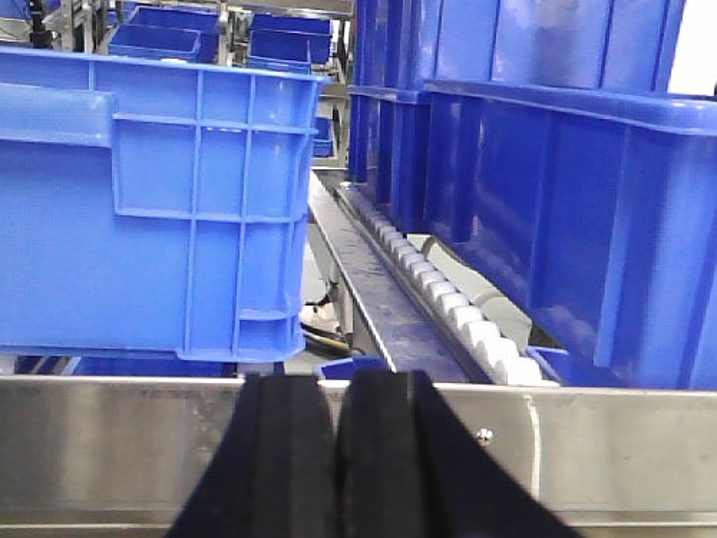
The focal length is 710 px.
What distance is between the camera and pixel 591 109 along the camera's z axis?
41.0 cm

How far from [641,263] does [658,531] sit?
139 millimetres

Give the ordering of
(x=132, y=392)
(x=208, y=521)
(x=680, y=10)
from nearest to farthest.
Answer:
1. (x=208, y=521)
2. (x=132, y=392)
3. (x=680, y=10)

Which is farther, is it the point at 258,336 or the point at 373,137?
the point at 373,137

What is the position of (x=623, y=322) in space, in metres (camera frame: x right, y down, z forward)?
(0.147, 0.029, 0.406)

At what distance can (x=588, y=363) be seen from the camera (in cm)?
44.1

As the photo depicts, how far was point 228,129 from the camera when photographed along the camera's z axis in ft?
1.148

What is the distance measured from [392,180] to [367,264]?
0.176 meters

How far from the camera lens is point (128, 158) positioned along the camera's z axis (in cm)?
34.7

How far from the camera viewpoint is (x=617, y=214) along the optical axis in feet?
1.302

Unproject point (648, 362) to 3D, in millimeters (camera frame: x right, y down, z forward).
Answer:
(154, 49, 391)

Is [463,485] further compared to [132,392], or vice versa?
[132,392]

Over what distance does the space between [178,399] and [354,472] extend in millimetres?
255

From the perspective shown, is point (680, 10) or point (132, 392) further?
point (680, 10)

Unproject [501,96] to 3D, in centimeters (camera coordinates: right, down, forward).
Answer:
(11.0, -13.4, 54.7)

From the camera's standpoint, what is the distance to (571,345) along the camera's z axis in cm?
46.6

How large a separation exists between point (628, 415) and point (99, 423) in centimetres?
25.4

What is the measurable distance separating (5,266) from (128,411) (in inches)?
4.13

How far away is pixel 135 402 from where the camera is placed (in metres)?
0.323

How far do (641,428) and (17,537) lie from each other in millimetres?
303

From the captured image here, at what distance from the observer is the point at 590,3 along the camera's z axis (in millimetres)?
783

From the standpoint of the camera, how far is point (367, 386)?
104 mm

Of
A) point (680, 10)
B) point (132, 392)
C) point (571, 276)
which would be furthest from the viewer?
point (680, 10)
